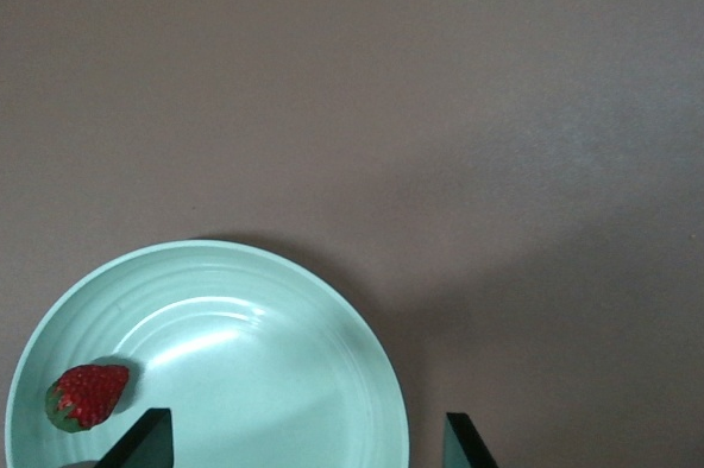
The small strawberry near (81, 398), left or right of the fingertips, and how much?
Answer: 4.5 inches left
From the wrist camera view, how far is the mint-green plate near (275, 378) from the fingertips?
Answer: 3.1 inches
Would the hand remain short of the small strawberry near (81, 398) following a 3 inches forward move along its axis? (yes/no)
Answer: no
